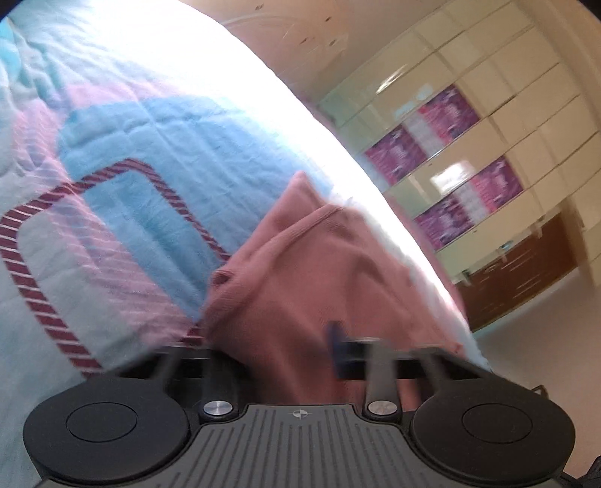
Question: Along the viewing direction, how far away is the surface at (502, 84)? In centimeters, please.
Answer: Around 162.8 centimeters.

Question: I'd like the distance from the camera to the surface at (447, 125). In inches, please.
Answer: 79.2 inches, roughly.

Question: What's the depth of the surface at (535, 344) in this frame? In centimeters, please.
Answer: Roughly 231.3 centimeters.

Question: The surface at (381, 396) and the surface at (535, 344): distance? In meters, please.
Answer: It comes to 3.672 meters.

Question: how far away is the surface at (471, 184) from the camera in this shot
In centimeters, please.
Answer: Depth: 213.9 centimeters.

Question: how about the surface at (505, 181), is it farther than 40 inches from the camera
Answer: Yes

